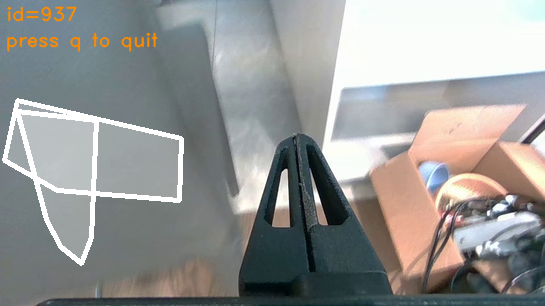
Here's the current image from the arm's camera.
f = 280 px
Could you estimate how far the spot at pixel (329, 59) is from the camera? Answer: About 56.8 centimeters.
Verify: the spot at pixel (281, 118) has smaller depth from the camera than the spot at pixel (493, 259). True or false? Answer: false
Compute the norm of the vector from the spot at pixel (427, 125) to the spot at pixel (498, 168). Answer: roughly 27.0 centimeters
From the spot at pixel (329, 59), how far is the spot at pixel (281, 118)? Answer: approx 63.4 centimeters
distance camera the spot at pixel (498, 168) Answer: It's 75.1 centimeters away.
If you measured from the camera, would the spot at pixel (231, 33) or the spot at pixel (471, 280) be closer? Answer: Going with the spot at pixel (471, 280).
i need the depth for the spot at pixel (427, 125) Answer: Looks like 68.7 centimeters.
